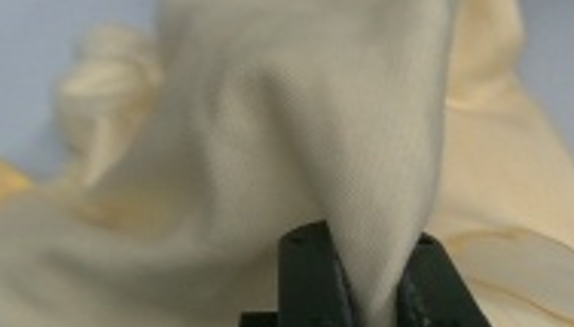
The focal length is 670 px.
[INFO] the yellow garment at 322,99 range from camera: 10.2 cm.
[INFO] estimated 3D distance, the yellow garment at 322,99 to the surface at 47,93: 20.3 cm.
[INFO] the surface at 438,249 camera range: 9.9 cm.
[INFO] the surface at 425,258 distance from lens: 9.6 cm.
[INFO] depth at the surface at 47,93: 27.6 cm.
